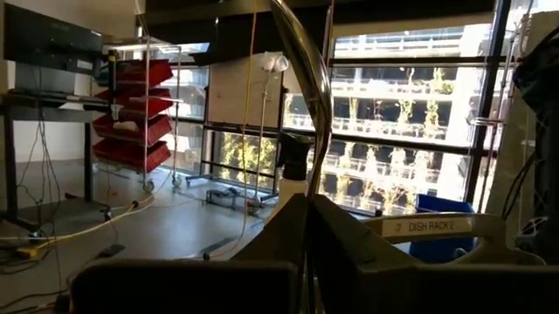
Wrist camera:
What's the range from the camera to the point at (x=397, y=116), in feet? 9.5 ft
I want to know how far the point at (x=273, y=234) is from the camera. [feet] 0.2 ft
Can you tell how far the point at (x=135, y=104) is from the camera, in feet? 9.8 ft
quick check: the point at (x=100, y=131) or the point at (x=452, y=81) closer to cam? The point at (x=452, y=81)
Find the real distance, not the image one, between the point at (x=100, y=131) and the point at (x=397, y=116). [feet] 10.7 ft
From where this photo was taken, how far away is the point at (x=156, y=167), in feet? 10.7 ft
